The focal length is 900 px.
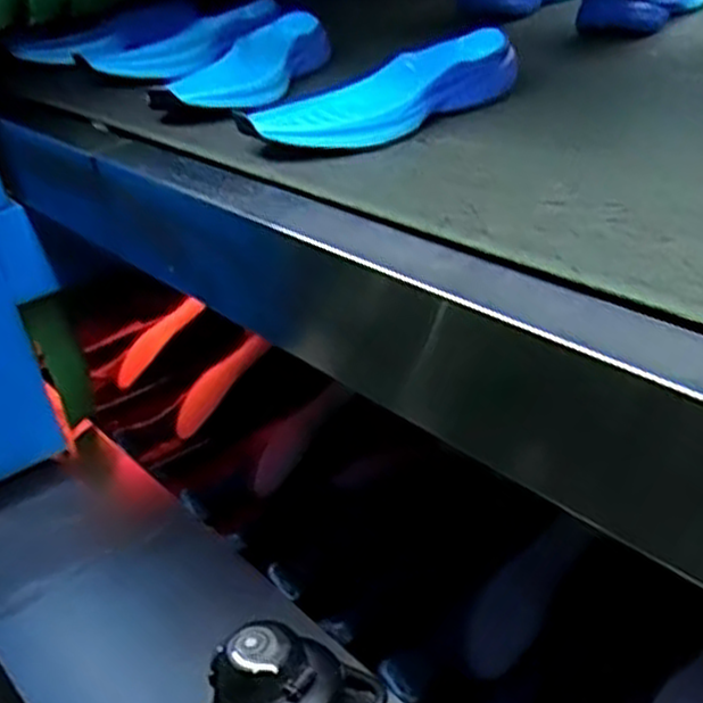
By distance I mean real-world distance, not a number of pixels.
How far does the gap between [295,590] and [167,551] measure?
0.525 ft

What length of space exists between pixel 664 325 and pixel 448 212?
18.2 centimetres

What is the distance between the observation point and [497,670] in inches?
31.61

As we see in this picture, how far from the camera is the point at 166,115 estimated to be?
2.817 ft

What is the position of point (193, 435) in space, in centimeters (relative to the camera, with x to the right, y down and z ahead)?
(-21.8, 11.6, 124.9)

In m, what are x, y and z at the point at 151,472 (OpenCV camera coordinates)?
(-0.272, 0.165, 1.226)

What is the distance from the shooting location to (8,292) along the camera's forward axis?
1.018 metres

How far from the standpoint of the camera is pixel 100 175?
793 millimetres

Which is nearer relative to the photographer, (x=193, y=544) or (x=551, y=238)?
(x=551, y=238)

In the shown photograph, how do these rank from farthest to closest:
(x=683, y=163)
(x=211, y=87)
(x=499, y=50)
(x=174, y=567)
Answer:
(x=174, y=567) > (x=211, y=87) > (x=499, y=50) > (x=683, y=163)

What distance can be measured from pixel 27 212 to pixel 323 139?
49.4 centimetres

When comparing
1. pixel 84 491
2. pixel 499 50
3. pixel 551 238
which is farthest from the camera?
pixel 84 491

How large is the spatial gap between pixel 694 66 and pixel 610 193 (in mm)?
339

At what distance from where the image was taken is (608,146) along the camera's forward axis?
2.073ft

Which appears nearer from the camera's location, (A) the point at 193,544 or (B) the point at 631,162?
(B) the point at 631,162

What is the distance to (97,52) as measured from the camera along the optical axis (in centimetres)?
105.6

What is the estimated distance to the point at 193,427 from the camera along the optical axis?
49.64 inches

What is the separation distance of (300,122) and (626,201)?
0.880 ft

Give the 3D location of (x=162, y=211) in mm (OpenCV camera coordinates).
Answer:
(-148, -110, 718)

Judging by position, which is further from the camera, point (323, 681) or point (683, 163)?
point (683, 163)

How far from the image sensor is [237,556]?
101.2cm

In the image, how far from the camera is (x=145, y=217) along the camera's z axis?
0.783 m

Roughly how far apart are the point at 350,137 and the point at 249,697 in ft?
1.335
